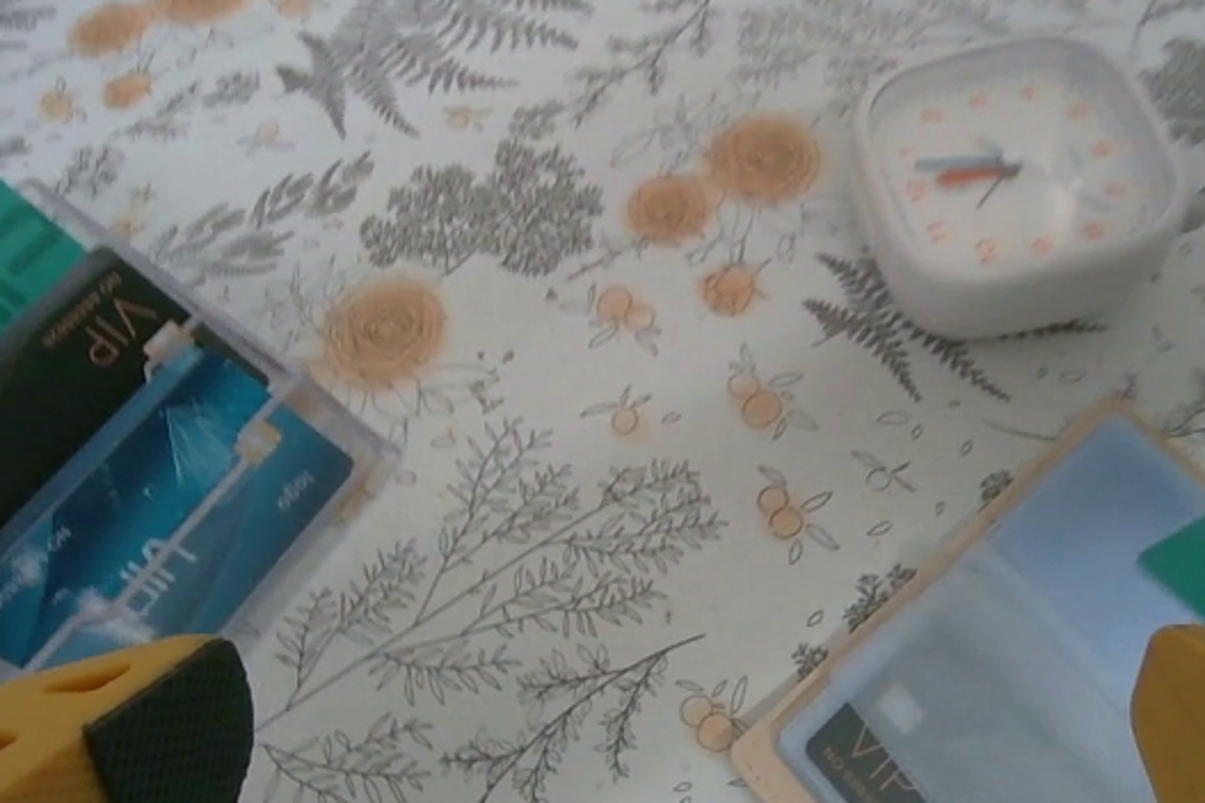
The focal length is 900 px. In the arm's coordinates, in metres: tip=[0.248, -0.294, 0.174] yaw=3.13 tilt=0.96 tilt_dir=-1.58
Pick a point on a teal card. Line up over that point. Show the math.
Teal card: at (10, 250)
Going straight down, the gripper lands at: (699, 779)
Error right in the picture ≈ -0.187 m
Error up in the picture ≈ 0.130 m
Picture right, in the arm's axes = (cos(yaw), sin(yaw)) = (cos(3.13), sin(3.13)) = (-1.000, 0.012)
Picture up, in the arm's axes = (-sin(yaw), cos(yaw)) = (-0.012, -1.000)
Move = error right × picture right + error up × picture up = -0.187 × (-1.000, 0.012) + 0.130 × (-0.012, -1.000) = (0.185, -0.132) m
Goal = tip + move = (0.248, -0.294) + (0.185, -0.132) = (0.433, -0.426) m
Length of the move = √(0.185² + (-0.132)²) = 0.227 m
Lined up before moving (within 0.02 m)? 0.227 ≥ 0.02, so no
